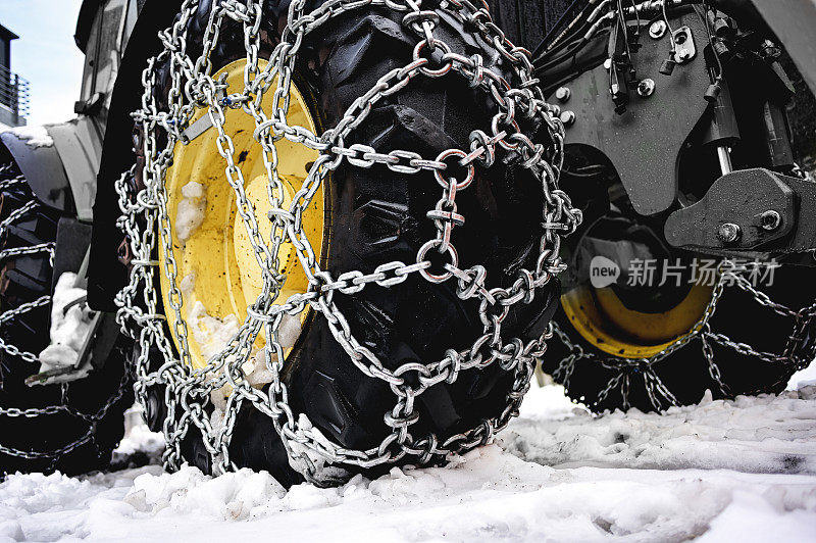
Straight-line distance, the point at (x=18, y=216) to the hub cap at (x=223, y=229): 0.61 m.
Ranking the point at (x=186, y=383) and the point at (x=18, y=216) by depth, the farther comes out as the point at (x=18, y=216).
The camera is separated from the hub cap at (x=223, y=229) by 1.60 m.
